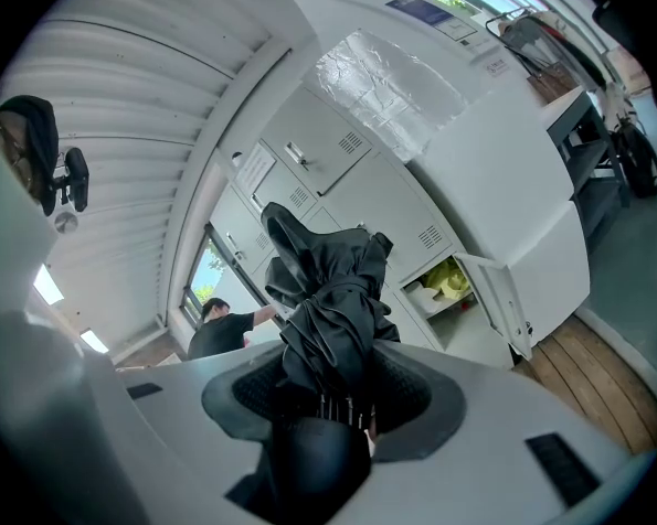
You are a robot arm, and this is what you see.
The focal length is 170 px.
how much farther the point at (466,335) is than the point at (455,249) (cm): 11.0
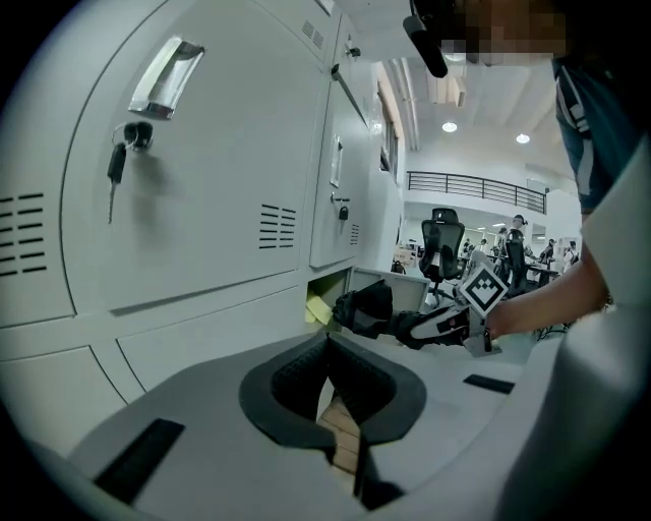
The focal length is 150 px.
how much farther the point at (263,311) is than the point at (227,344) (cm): 5.0
